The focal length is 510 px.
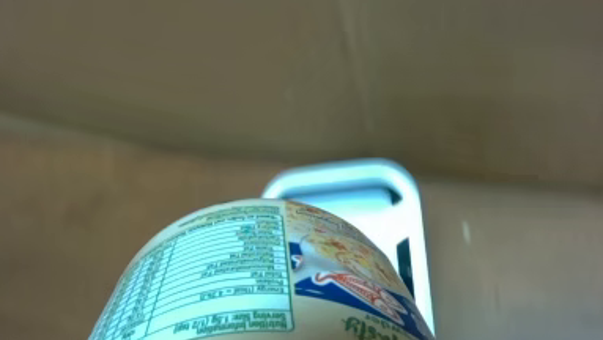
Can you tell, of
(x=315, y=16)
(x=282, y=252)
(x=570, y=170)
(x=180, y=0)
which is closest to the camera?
(x=282, y=252)

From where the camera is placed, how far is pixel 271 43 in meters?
0.303

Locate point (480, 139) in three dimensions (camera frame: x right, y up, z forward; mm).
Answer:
(109, 18, 318)

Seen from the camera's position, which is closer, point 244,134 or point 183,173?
point 244,134

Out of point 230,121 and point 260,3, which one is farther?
point 230,121

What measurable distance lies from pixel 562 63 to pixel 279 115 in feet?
0.587

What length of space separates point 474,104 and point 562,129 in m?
0.049

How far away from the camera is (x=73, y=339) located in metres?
0.367

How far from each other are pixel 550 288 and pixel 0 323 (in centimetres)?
40.5

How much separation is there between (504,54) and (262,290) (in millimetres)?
223

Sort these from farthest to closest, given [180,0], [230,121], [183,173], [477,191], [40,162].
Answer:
[40,162] → [183,173] → [230,121] → [477,191] → [180,0]

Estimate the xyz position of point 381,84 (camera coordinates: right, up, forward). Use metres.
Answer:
(0.046, 0.049, 0.302)

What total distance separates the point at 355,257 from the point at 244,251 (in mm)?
20

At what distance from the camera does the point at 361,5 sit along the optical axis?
25.9 centimetres

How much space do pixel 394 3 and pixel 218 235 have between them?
19.3 cm

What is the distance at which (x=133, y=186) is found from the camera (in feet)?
1.425

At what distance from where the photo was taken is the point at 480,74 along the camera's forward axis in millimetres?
273

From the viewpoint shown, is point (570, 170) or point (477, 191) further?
point (477, 191)

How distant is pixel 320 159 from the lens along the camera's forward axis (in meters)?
0.395

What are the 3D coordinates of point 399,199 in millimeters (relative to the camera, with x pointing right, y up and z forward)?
(62, -19, 331)

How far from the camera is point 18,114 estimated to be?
0.521 m

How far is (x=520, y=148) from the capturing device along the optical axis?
314mm

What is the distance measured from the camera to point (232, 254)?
0.277 ft
